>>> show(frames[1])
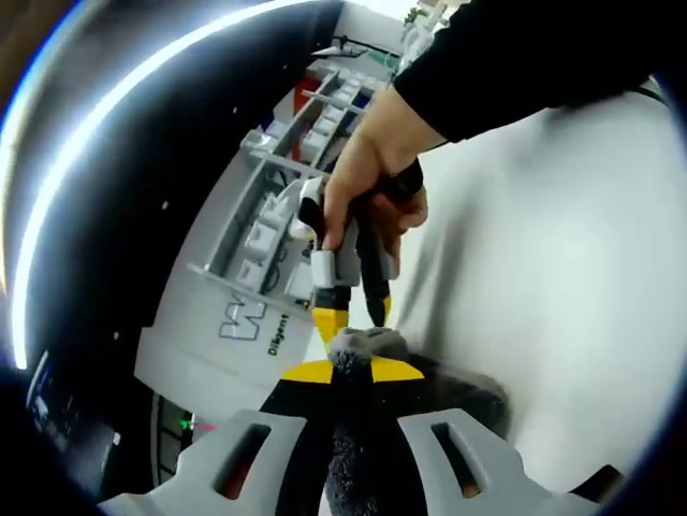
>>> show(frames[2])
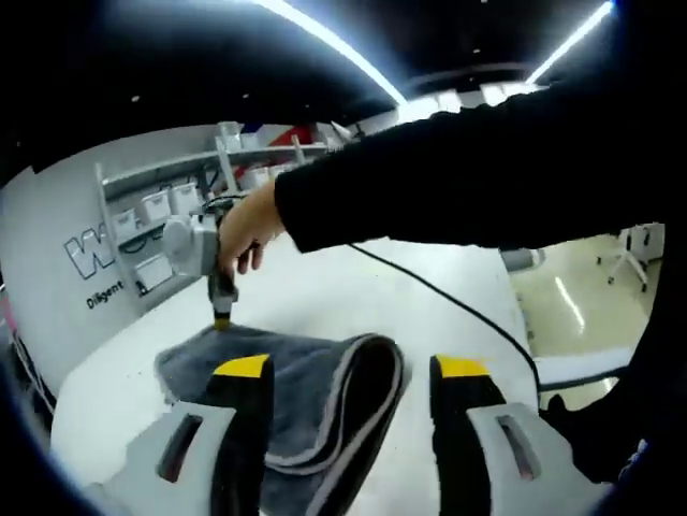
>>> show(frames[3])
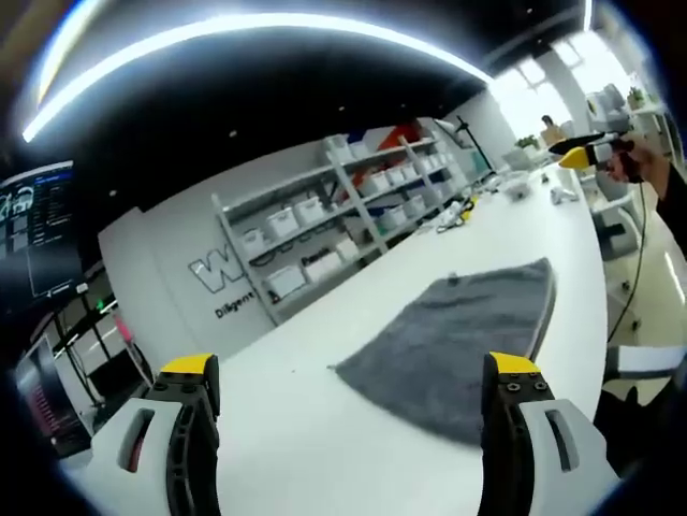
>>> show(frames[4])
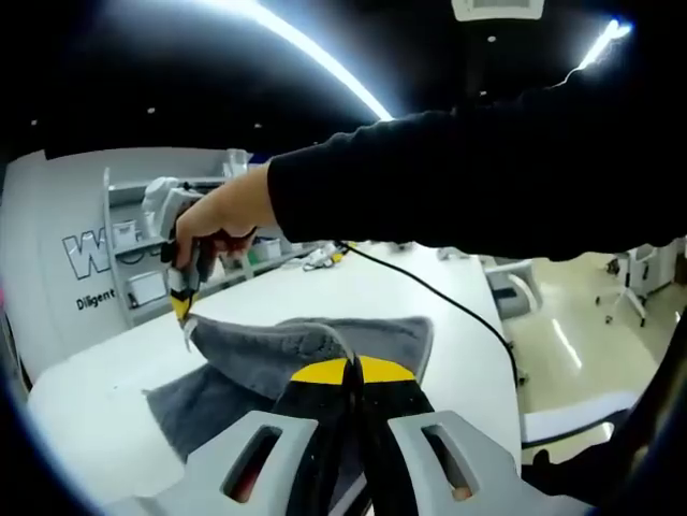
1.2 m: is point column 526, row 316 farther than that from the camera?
no
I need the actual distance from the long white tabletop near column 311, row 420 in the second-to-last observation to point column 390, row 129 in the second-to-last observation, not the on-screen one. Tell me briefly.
5.27 m
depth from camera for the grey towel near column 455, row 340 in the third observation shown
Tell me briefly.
Close to 0.32 m.
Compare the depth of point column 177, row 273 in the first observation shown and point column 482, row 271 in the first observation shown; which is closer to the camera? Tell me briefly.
The closer one is point column 482, row 271 in the first observation shown.
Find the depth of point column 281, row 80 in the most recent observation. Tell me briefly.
Approximately 2.08 m.
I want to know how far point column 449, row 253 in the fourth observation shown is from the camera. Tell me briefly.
It's about 0.72 m away.
